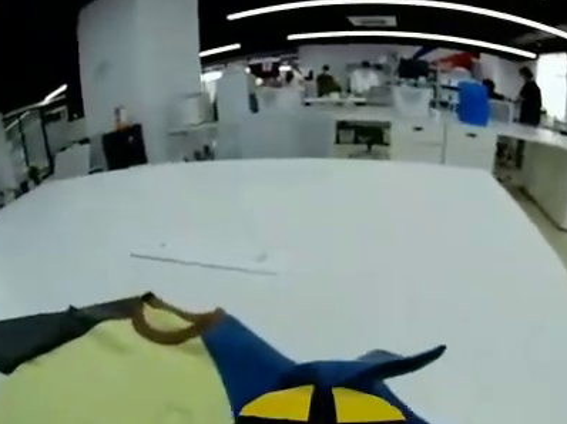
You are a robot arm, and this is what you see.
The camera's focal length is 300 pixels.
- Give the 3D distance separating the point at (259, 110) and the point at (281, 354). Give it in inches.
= 94.0
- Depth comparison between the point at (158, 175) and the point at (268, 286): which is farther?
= point at (158, 175)
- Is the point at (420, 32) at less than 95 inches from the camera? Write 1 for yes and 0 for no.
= 0
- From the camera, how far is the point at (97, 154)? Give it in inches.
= 103.8
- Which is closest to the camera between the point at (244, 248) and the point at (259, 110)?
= point at (244, 248)
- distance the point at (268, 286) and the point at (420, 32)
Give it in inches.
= 264.6
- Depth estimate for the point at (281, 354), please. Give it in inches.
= 10.5
